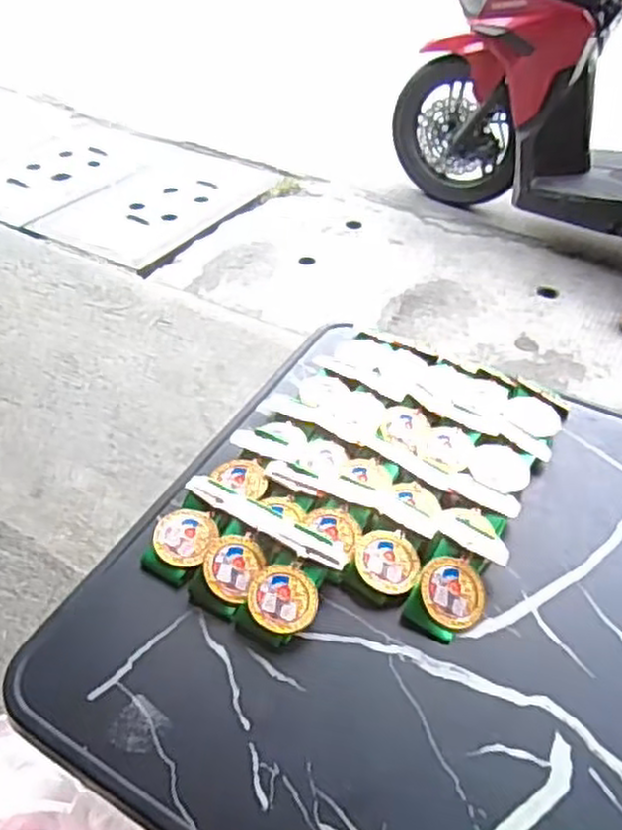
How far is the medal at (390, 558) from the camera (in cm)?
42.0
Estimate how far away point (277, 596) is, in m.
0.40
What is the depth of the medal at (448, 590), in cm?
40.5
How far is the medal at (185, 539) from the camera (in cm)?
43.3
